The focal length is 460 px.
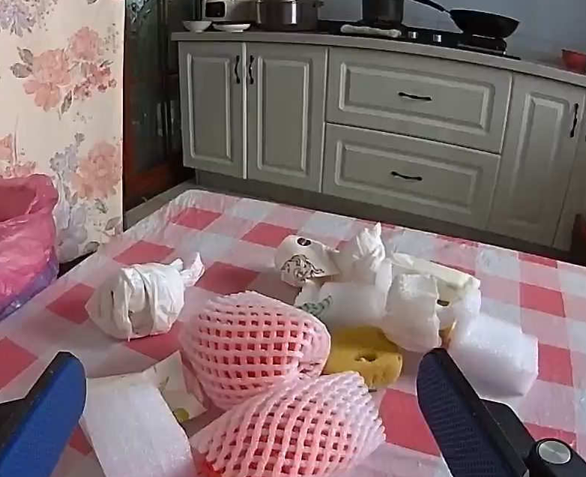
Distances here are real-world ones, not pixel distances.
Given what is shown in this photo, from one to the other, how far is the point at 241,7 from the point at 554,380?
2.204m

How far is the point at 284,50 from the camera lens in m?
1.847

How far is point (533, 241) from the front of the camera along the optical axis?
5.546ft

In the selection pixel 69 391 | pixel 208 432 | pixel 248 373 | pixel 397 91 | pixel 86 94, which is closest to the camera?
pixel 69 391

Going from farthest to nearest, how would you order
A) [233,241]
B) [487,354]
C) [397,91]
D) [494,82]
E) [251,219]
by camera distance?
[397,91] → [494,82] → [251,219] → [233,241] → [487,354]

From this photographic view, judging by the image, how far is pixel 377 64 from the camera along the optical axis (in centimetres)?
171.5

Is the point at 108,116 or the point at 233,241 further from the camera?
the point at 108,116

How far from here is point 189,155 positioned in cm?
229.0

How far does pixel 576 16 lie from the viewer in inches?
65.51

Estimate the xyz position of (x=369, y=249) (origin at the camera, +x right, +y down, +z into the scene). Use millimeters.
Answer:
(73, 10, 438)

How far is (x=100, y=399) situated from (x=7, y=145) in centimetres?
58.6

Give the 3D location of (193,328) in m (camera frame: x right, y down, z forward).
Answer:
(-0.070, 0.064, 0.320)

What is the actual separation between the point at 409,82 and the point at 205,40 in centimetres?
95.2

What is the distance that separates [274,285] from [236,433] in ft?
0.814

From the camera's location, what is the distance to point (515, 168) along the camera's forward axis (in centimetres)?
162.7

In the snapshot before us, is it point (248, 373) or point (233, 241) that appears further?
point (233, 241)

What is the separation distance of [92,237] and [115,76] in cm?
33.1

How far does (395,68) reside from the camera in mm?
1691

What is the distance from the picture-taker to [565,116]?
57.64 inches

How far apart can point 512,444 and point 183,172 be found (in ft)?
8.100

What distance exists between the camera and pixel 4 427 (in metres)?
0.076

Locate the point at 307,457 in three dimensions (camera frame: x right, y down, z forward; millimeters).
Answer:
(10, 123, 240)

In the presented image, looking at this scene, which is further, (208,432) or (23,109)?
(23,109)
